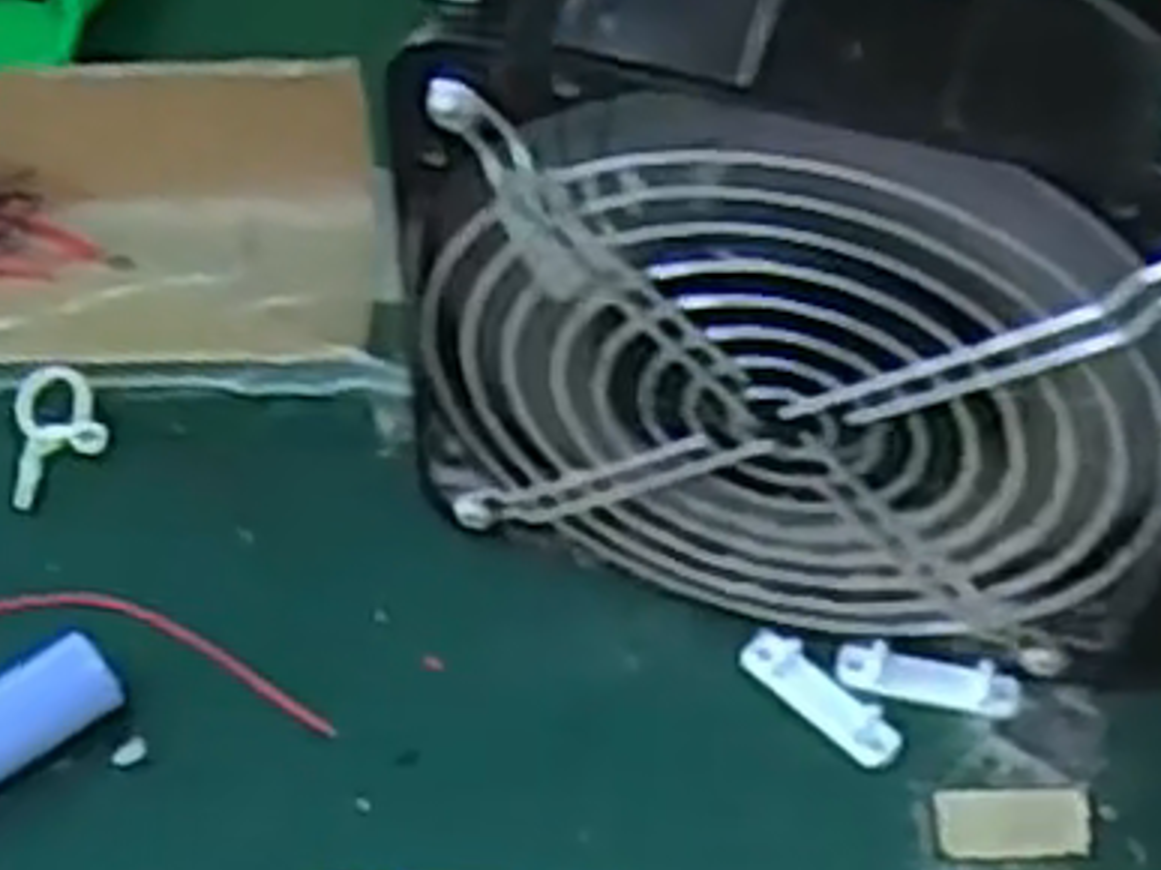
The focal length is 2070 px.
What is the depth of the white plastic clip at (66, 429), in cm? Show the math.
Endpoints: (32, 370), (32, 511)
Actual size ≈ 3.2 cm
Apparent size = 511 - 370 = 141 px
Distance from the camera = focal length · actual size / apparent size = 2070 · 3.2 / 141 = 47.0 cm
